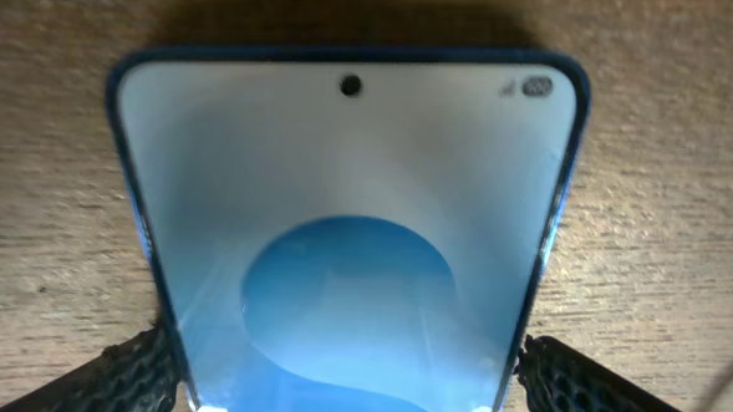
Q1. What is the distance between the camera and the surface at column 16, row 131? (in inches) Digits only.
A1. 2.8

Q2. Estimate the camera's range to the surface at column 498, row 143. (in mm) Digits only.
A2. 65

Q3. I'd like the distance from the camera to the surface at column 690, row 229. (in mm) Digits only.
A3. 91

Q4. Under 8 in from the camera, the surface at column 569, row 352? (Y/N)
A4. Y

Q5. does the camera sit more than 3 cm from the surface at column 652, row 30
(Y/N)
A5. Y

